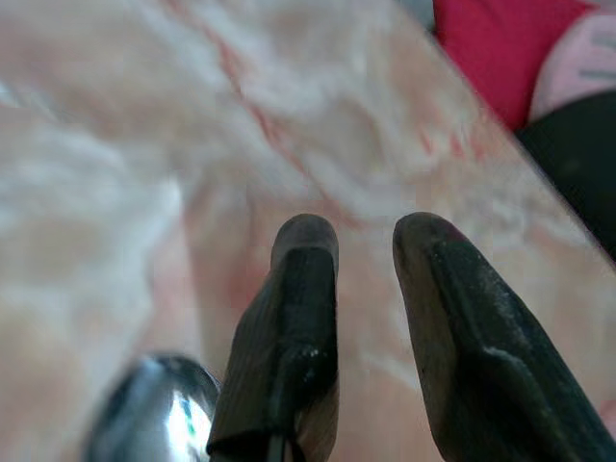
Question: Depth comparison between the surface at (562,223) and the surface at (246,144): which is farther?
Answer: I'd go with the surface at (562,223).

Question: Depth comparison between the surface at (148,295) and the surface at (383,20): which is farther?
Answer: I'd go with the surface at (383,20).

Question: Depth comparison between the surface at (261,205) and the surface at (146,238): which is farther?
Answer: I'd go with the surface at (261,205).

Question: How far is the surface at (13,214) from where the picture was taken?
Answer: 6.1 in from the camera.

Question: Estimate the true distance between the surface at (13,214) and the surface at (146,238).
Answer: approx 2.0 in

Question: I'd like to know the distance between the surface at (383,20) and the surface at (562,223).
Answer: Around 9.0 in, point to point.

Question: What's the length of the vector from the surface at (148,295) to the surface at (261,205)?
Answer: Estimated: 2.7 in.

